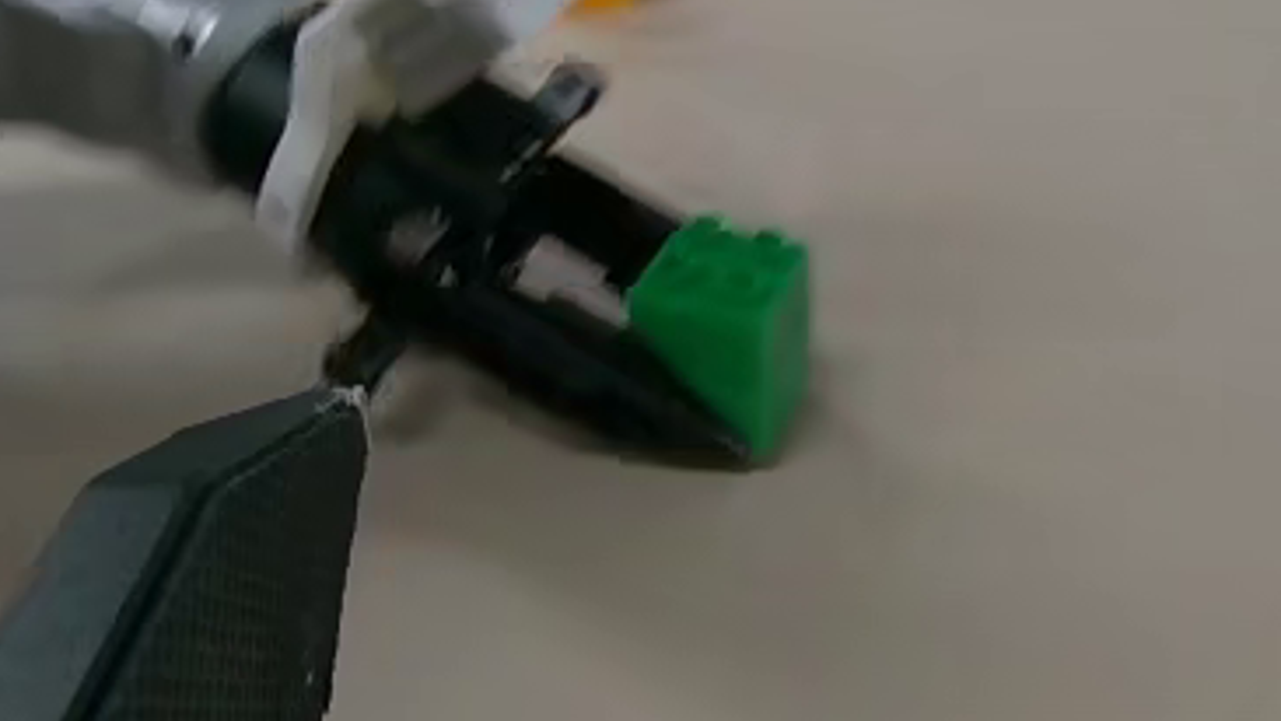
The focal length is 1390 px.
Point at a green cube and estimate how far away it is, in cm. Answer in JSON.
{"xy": [726, 334], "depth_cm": 29.8}
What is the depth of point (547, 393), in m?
0.313
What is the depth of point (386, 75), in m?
0.293
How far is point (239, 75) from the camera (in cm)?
30.8
